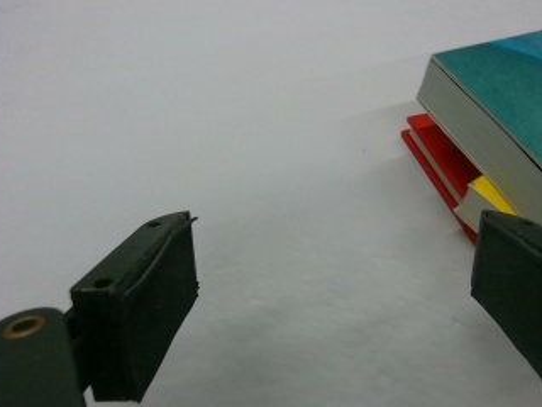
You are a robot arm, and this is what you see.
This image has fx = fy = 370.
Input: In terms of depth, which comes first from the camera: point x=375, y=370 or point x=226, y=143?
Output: point x=375, y=370
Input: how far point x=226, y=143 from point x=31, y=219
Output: 3.3 inches
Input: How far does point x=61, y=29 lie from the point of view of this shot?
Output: 10.0 inches
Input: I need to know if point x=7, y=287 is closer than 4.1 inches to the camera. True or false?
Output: false
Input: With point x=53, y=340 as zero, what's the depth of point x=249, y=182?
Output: 3.9 inches
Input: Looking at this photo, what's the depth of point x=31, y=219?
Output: 6.2 inches
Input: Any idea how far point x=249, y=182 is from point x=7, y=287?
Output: 3.7 inches
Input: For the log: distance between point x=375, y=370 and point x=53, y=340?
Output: 3.4 inches
